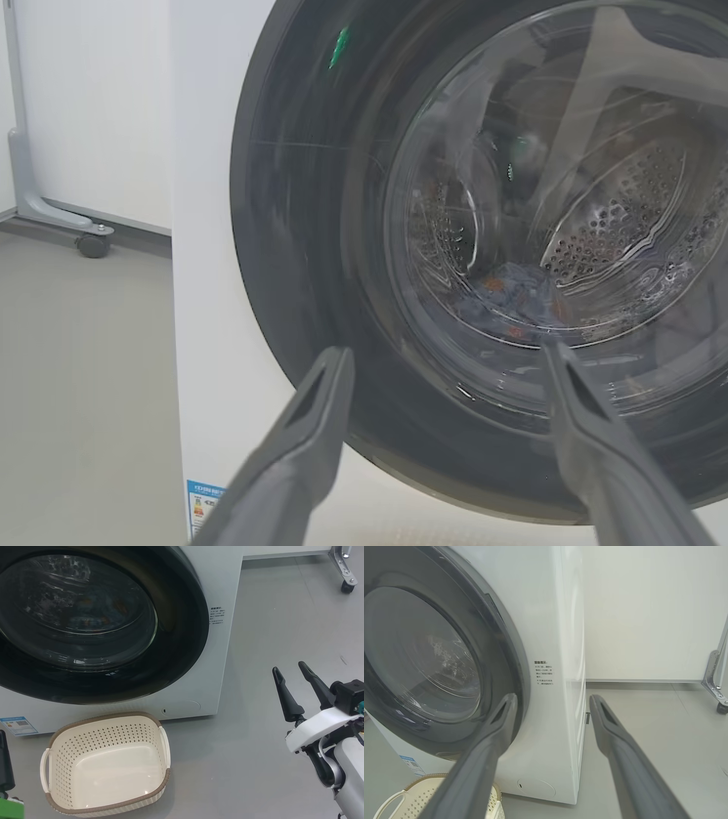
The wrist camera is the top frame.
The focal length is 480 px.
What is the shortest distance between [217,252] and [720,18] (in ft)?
1.107

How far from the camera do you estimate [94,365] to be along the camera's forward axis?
74.6 cm

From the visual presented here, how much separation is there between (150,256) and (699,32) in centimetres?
101.0

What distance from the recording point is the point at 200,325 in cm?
37.3

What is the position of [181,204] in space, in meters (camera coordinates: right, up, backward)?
(-0.117, 0.045, -0.331)

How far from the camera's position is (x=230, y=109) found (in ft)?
0.979

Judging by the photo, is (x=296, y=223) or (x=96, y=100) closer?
(x=296, y=223)

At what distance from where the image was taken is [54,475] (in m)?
0.586

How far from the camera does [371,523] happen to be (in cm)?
44.2

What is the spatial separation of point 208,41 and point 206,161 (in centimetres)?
7.0

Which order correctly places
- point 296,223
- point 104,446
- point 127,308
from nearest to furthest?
point 296,223 < point 104,446 < point 127,308

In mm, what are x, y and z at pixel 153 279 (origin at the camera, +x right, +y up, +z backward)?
(-394, -10, -970)

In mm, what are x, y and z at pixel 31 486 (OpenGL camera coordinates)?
(-362, -234, -568)

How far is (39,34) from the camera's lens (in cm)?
90.2

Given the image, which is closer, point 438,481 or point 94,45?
point 438,481

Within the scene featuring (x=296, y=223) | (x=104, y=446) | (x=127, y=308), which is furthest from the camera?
(x=127, y=308)

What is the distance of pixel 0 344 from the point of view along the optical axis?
74.9 centimetres

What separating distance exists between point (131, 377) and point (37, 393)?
0.110m

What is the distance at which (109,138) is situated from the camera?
3.176 ft

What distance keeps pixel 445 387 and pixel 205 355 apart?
185 millimetres

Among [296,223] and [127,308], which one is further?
[127,308]

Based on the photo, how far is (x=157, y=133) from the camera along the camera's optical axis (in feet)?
3.097

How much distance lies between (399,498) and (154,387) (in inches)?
17.67
